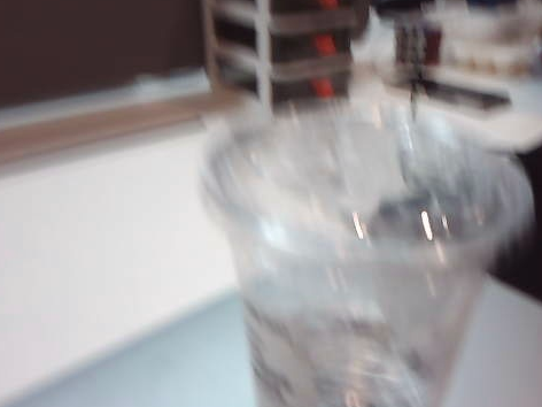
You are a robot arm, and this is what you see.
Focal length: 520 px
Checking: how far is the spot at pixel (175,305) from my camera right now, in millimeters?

It's roughly 329mm from the lens.

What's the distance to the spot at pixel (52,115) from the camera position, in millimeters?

Looks like 643mm.

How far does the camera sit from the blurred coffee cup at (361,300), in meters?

Somewhere near 0.131m.

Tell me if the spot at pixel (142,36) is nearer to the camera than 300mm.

nope

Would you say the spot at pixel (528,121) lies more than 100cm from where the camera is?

nope

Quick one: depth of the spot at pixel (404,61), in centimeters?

Depth: 87.6cm.

